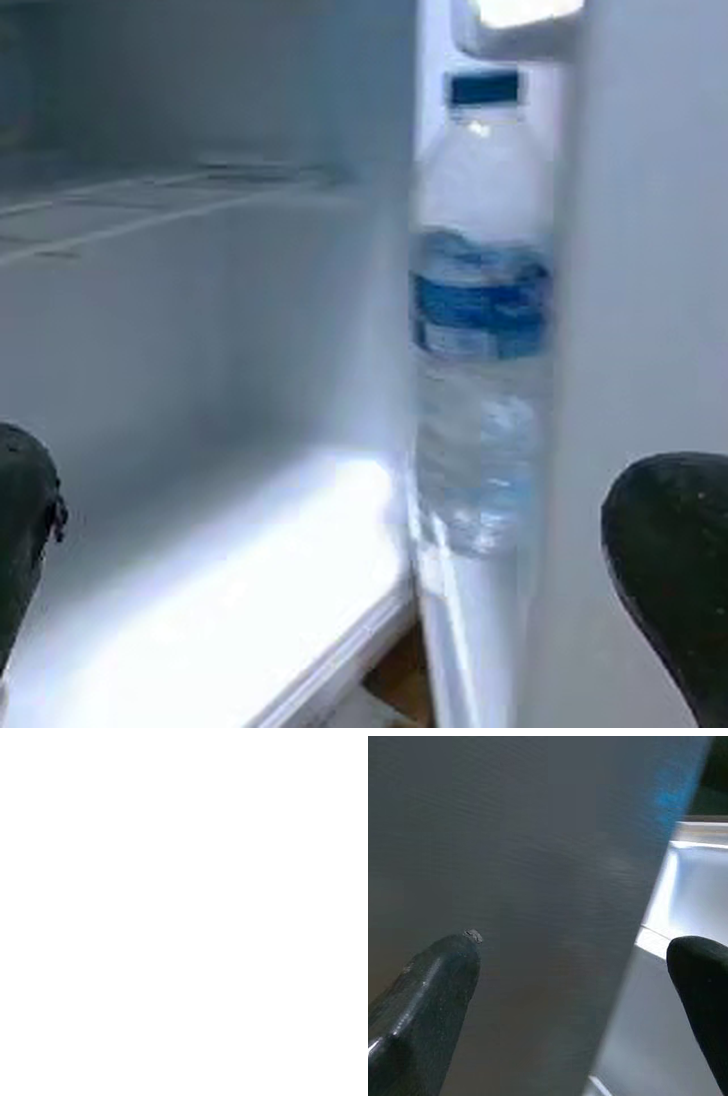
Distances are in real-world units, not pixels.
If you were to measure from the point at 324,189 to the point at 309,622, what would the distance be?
238 millimetres

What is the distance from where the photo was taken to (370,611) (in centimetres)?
44.4

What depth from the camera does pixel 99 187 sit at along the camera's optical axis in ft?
1.593

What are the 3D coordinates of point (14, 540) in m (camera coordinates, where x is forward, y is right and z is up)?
(0.084, -0.033, -0.017)

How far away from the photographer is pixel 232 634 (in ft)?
1.381

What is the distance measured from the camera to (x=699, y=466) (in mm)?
93

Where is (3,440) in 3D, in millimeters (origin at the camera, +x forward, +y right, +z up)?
(86, -35, -8)

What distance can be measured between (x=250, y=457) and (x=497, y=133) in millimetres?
295

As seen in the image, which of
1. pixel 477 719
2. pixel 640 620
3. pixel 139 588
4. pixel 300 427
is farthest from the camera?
pixel 300 427

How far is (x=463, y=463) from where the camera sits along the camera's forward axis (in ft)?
1.364

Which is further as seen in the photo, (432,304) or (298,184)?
(298,184)

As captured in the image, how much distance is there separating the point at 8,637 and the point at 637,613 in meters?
0.067

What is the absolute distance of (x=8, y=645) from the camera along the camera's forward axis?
3.38 inches

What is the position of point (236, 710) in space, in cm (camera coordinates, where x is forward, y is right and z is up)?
(37.4, -5.3, -14.5)

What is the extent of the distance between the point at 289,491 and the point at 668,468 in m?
0.458

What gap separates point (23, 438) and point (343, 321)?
1.493 feet

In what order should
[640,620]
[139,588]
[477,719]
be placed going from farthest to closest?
1. [139,588]
2. [477,719]
3. [640,620]

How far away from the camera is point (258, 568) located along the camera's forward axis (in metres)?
0.472

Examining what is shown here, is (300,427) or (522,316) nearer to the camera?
(522,316)

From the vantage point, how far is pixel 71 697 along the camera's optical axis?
1.232ft

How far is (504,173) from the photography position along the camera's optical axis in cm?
36.0

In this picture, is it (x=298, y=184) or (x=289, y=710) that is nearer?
(x=289, y=710)

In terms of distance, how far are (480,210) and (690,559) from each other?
28.6cm
